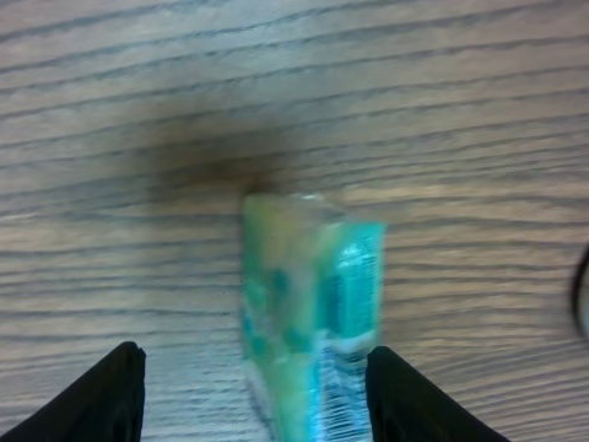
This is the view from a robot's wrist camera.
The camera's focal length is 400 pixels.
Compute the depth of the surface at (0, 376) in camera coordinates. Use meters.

roughly 0.14 m

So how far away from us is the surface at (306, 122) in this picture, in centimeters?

roughly 14 cm

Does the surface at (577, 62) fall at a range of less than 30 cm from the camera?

yes

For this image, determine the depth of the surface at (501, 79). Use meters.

roughly 0.14 m

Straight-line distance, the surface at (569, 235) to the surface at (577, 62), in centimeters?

roughly 6 cm

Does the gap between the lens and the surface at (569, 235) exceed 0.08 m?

yes

